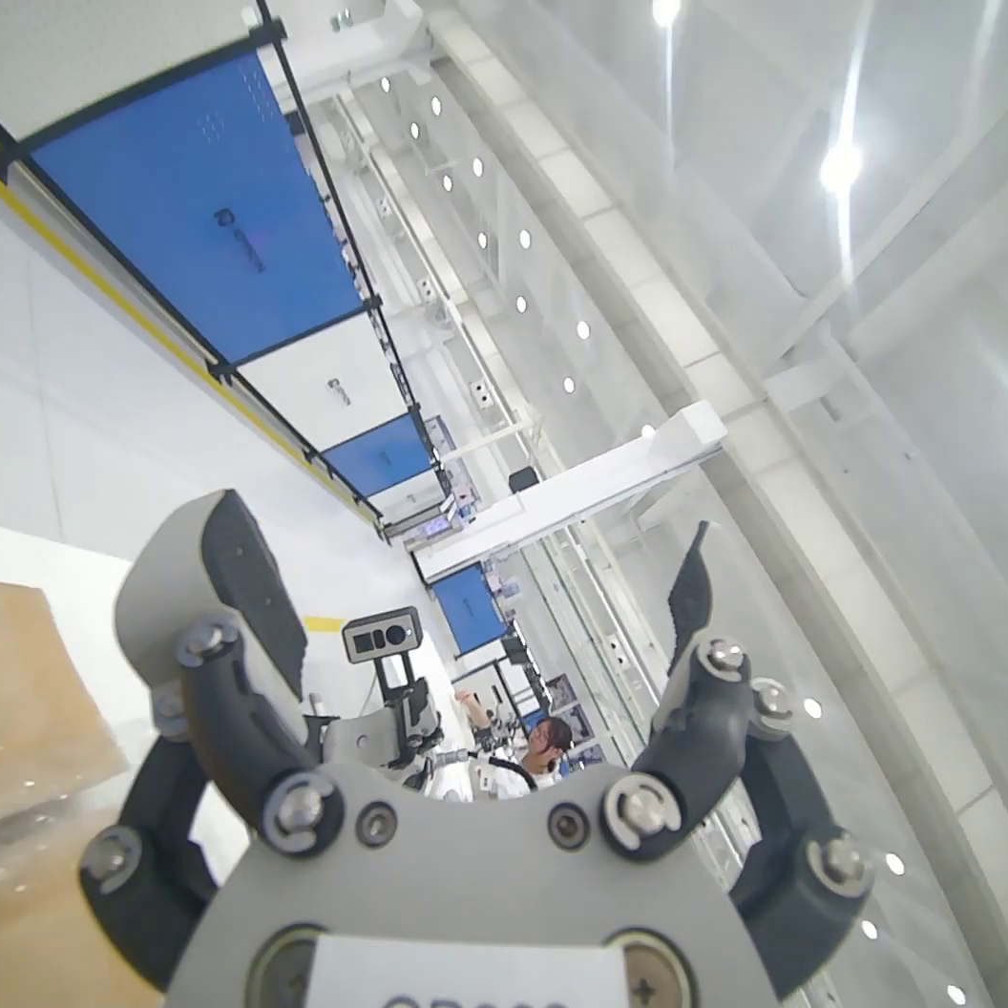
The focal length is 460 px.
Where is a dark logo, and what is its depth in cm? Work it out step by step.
Location: (226, 219)
Opposite edges: (220, 210), (258, 271)
Size in pixels = sqrt((258 - 220)^2 + (271 - 210)^2) = 72 px
Actual size: about 33.1 cm
Distance from the camera = focal length * actual size / size in pixels = 460 * 33.1 / 72 = 211.5 cm
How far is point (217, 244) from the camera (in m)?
2.188
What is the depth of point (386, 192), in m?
6.632
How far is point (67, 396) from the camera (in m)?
1.502
